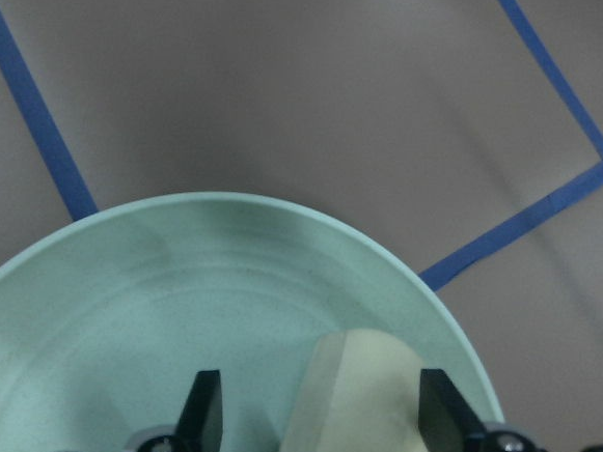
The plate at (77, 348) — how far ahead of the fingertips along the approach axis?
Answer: 0.8 centimeters.
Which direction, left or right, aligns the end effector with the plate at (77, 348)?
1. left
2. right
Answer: 1. left
